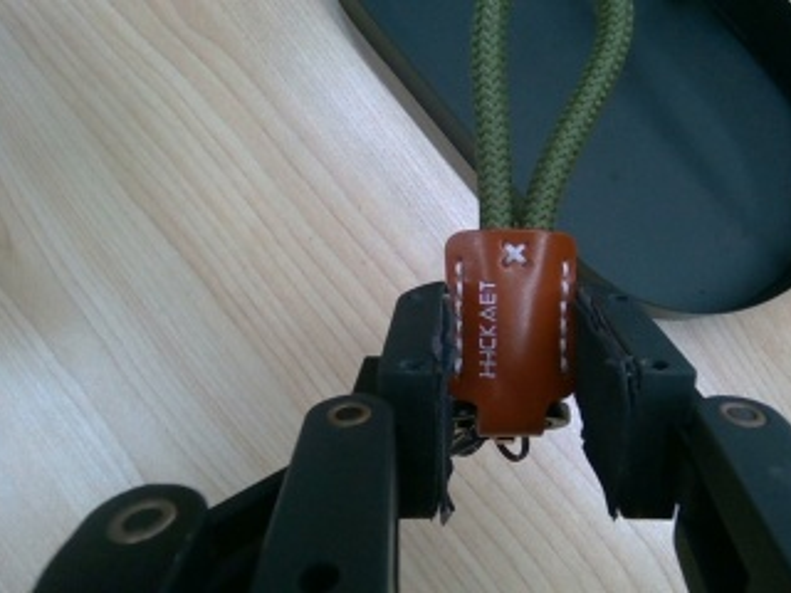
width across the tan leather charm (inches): 0.8
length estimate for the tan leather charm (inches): 1.3
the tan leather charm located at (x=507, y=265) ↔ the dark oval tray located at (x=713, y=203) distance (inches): 8.0
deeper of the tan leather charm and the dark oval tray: dark oval tray
